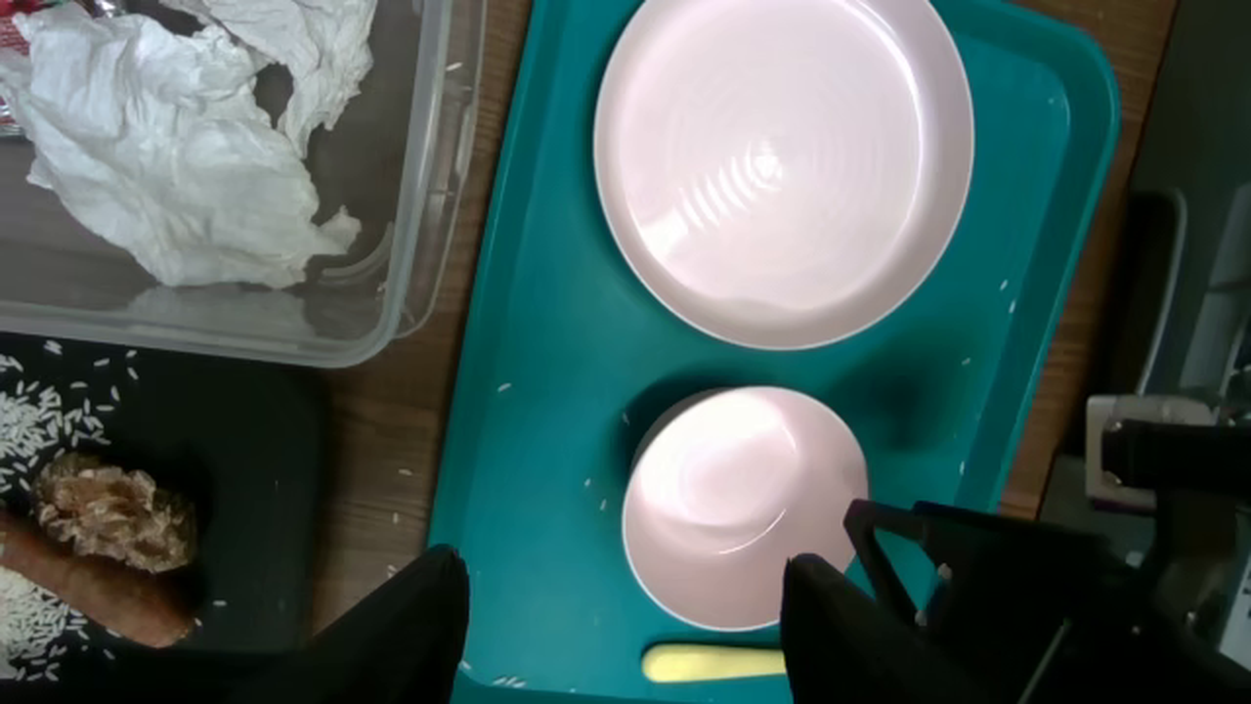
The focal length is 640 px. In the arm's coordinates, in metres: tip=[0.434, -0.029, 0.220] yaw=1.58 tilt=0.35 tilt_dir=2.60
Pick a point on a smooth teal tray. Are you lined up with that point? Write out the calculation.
Smooth teal tray: at (583, 360)
Spot straight below the gripper: (539, 351)
Error right in the image: about 0.021 m
Error up in the image: about -0.005 m
Image right, in the arm's axes = (cos(yaw), sin(yaw)) = (cos(1.58), sin(1.58)) = (-0.009, 1.000)
Image up, in the arm's axes = (-sin(yaw), cos(yaw)) = (-1.000, -0.009)
Move = error right * image right + error up * image up = 0.021 * (-0.009, 1.000) + (-0.005) * (-1.000, -0.009) = (0.005, 0.021) m
Goal = tip + move = (0.434, -0.029) + (0.005, 0.021) = (0.439, -0.008) m
Length of the move = sqrt(0.005^2 + 0.021^2) = 0.022 m
Lined up (within 0.02 m)? 0.022 >= 0.02, so no
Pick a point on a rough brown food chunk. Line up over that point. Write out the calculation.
Rough brown food chunk: at (106, 511)
Spot straight below the gripper: (539, 351)
Error right in the image: about -0.187 m
Error up in the image: about -0.063 m
Image right, in the arm's axes = (cos(yaw), sin(yaw)) = (cos(1.58), sin(1.58)) = (-0.009, 1.000)
Image up, in the arm's axes = (-sin(yaw), cos(yaw)) = (-1.000, -0.009)
Move = error right * image right + error up * image up = -0.187 * (-0.009, 1.000) + (-0.063) * (-1.000, -0.009) = (0.065, -0.186) m
Goal = tip + move = (0.434, -0.029) + (0.065, -0.186) = (0.499, -0.215) m
Length of the move = sqrt(0.065^2 + (-0.186)^2) = 0.197 m
Lined up before the move (within 0.02 m)? 0.197 >= 0.02, so no
